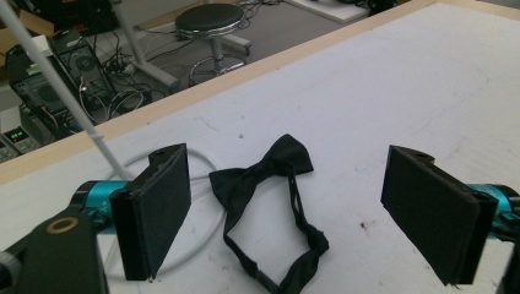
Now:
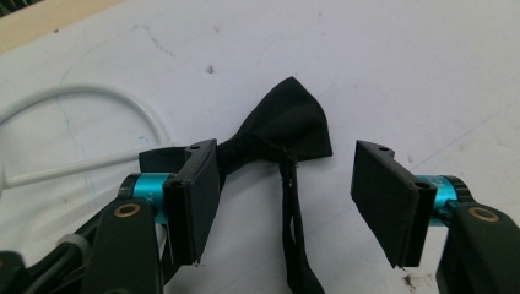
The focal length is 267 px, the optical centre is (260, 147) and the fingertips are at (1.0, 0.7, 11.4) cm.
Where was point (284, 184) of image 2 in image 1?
[289, 185]
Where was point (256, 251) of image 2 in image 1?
[276, 220]
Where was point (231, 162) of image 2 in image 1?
[261, 174]
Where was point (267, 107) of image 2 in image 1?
[275, 148]
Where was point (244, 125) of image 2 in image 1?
[264, 157]
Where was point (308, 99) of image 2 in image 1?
[297, 143]
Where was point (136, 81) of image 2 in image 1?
[199, 144]
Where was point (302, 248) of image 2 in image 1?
[302, 214]
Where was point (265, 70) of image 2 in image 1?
[272, 134]
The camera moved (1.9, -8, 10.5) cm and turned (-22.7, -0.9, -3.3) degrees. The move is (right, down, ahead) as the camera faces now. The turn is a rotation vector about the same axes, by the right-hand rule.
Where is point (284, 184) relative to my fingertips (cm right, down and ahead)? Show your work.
In image 1: (289, 185)
Lens distortion: small
With the camera's turn undone = (289, 185) rotated by (22.7, 0.9, 3.3) degrees = (295, 79)
Shift in y = 79 - 184 = -105 px
Pixels from centre = 79 - 147 = -68 px
Depth = (focal length * move down - pixels from centre * move ahead) / shift = (267 * (-8) - (-68) * 10.5) / (-105) = (-2136 - (-714)) / (-105) = -1422 / (-105) = 13.5 cm
Right of the camera = (x - centre x) * depth / focal length = (284 - 260) * 13.5 / 267 = 1.2 cm
Down from the camera = (y - centre y) * depth / focal length = (184 - 147) * 13.5 / 267 = 1.9 cm
From the fingertips = (right, down, depth) - fingertips = (1.2, 1.9, 13.5) - (1.0, 0.7, 11.4) = (0.2, 1.2, 2.1) cm
Between the fingers? no
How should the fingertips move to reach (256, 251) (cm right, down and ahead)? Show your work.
In image 1: (276, 220)
Lens distortion: small
With the camera's turn undone = (276, 220) rotated by (22.7, 0.9, 3.3) degrees = (279, 113)
Shift in y = 113 - 251 = -138 px
Pixels from centre = 113 - 147 = -34 px
Depth = (focal length * move down - pixels from centre * move ahead) / shift = (267 * (-8) - (-34) * 10.5) / (-138) = (-2136 - (-357)) / (-138) = -1779 / (-138) = 12.9 cm
Right of the camera = (x - centre x) * depth / focal length = (256 - 260) * 12.9 / 267 = -0.2 cm
Down from the camera = (y - centre y) * depth / focal length = (251 - 147) * 12.9 / 267 = 5.0 cm
From the fingertips = (right, down, depth) - fingertips = (-0.2, 5.0, 12.9) - (1.0, 0.7, 11.4) = (-1.2, 4.3, 1.5) cm
Between the fingers? no
